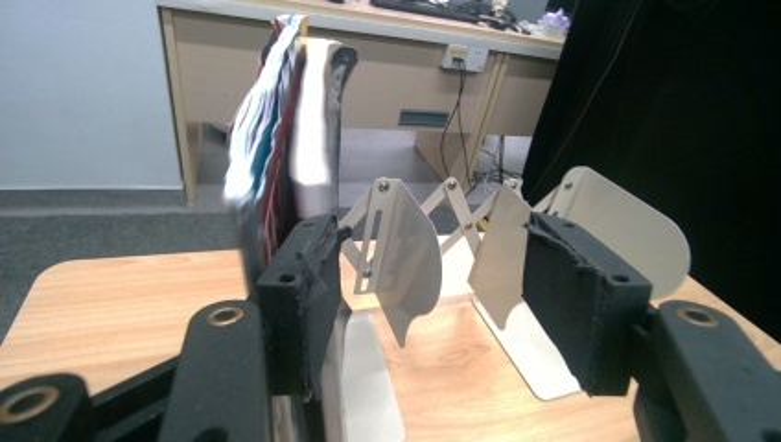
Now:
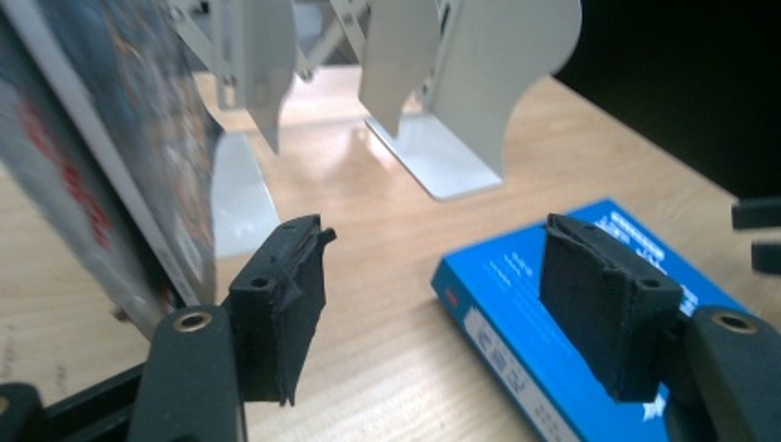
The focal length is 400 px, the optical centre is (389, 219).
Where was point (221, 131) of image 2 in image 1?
[351, 312]
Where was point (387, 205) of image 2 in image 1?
[494, 402]
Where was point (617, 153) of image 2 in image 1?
hidden
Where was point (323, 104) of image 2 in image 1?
hidden
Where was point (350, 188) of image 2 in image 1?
[460, 380]
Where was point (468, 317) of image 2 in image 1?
out of view
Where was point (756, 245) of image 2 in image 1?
out of view
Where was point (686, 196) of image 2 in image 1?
out of view
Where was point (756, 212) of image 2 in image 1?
out of view
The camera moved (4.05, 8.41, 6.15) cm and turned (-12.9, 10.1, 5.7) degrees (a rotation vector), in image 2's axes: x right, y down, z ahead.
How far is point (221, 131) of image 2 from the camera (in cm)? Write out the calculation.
In image 1: (351, 312)
Lens distortion: small
Without the rotation = (351, 312) rotated by (12.9, -10.1, -5.7) degrees = (285, 228)
Shift in y = 228 − 131 = 97 px
Pixels from centre = 228 − 219 = 9 px
Depth = (focal length × move down − pixels from centre × move ahead) ÷ shift = (400 × 8.41 − 9 × 6.15) ÷ 97 = (3364 − 55.35) ÷ 97 = 3308.65 ÷ 97 = 34.1 cm
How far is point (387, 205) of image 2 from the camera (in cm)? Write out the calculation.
In image 1: (494, 402)
Lens distortion: small
Without the rotation = (494, 402) rotated by (12.9, -10.1, -5.7) degrees = (428, 291)
Shift in y = 291 − 205 = 86 px
Pixels from centre = 291 − 219 = 72 px
Depth = (focal length × move down − pixels from centre × move ahead) ÷ shift = (400 × 8.41 − 72 × 6.15) ÷ 86 = (3364 − 442.8) ÷ 86 = 2921.2 ÷ 86 = 34.0 cm
